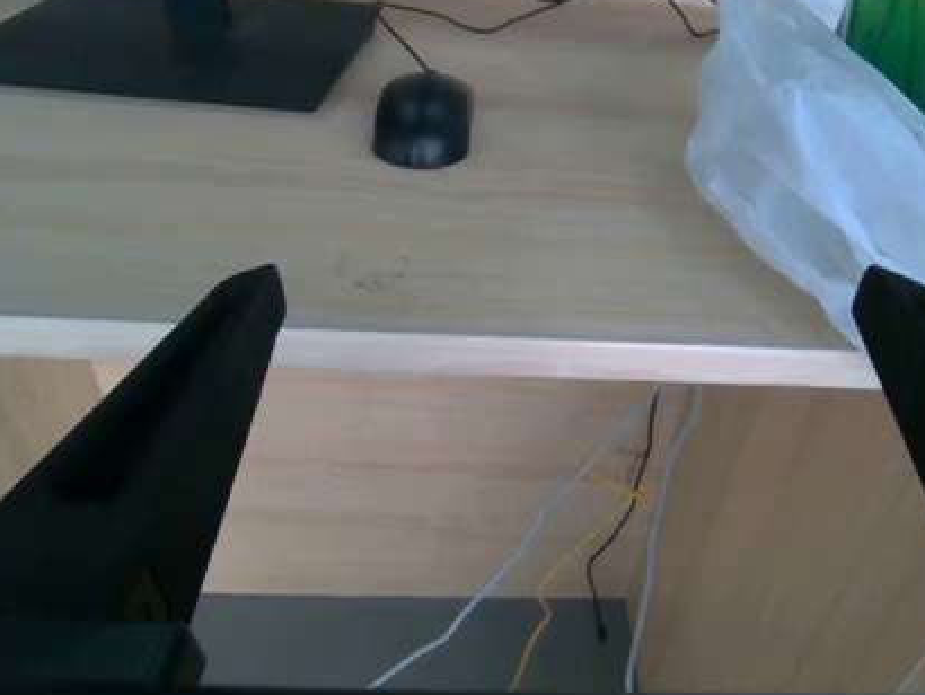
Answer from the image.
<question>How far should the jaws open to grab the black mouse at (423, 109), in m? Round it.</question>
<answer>0.05</answer>
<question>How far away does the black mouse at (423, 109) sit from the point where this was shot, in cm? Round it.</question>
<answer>38</answer>
